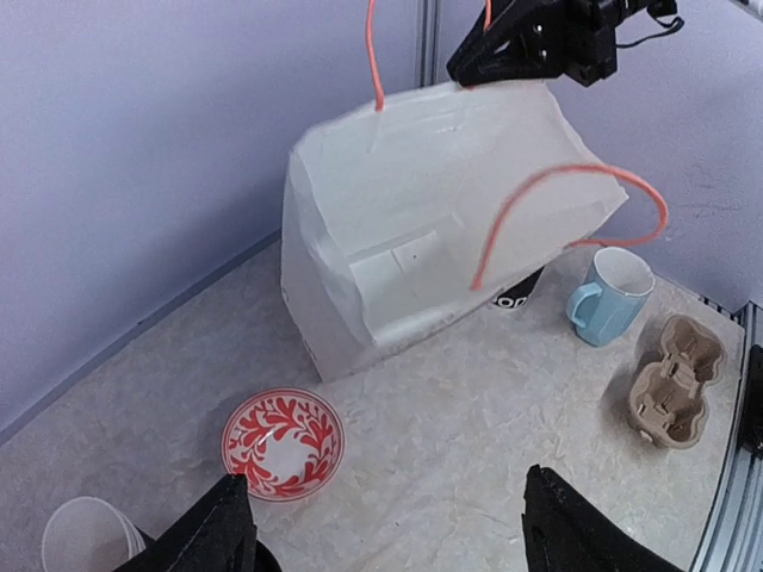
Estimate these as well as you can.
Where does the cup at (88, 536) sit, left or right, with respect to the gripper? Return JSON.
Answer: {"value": "left"}
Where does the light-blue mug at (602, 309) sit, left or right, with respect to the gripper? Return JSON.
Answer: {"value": "right"}
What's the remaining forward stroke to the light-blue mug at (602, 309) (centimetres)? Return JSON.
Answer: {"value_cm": 32.5}
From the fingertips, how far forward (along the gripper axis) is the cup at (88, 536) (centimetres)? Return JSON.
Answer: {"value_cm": 7.0}
